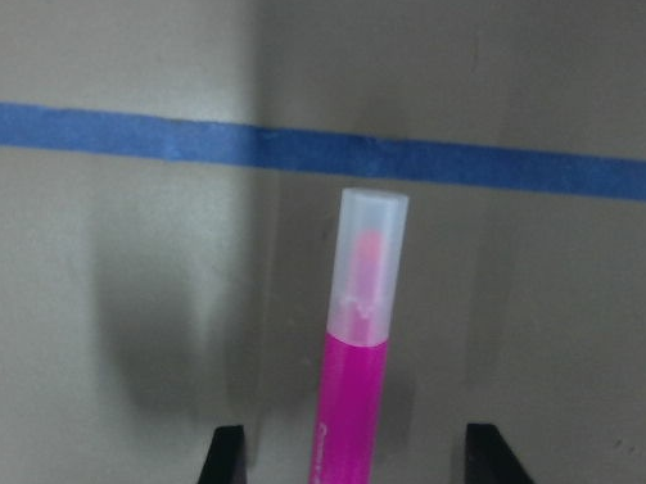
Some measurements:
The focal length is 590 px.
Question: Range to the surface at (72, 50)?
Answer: Roughly 13.7 cm.

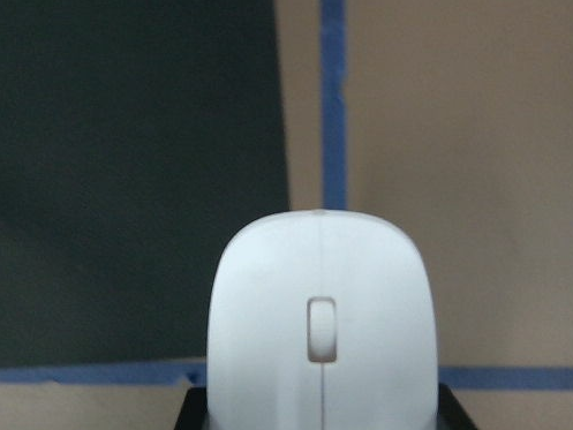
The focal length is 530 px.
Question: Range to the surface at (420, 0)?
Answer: Roughly 20.5 cm.

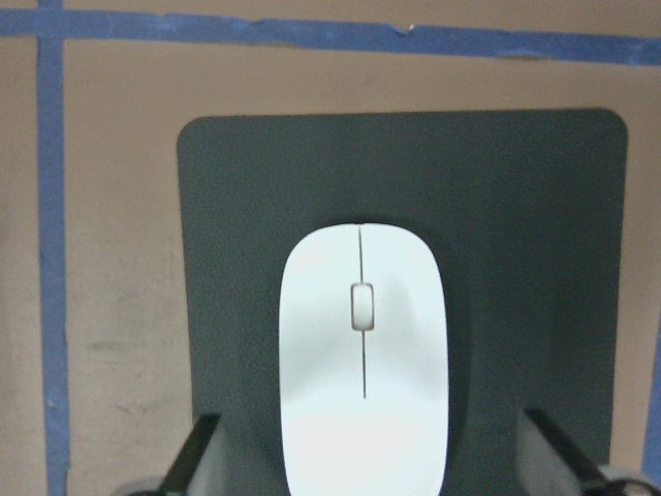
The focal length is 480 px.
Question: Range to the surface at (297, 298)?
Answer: Roughly 16.3 cm.

